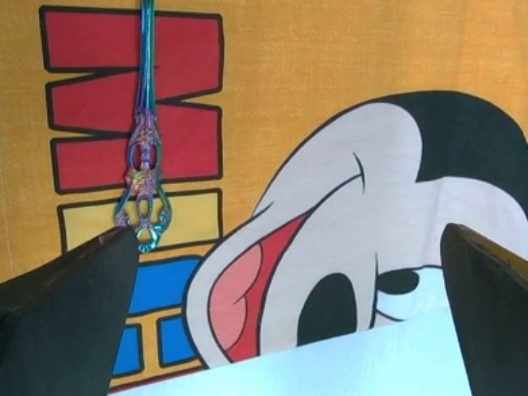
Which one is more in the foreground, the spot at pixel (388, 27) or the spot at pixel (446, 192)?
The spot at pixel (388, 27)
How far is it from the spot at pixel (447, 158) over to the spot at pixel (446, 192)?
2.2 centimetres
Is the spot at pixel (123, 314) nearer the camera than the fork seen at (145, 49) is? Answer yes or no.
Yes
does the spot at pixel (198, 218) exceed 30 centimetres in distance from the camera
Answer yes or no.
No
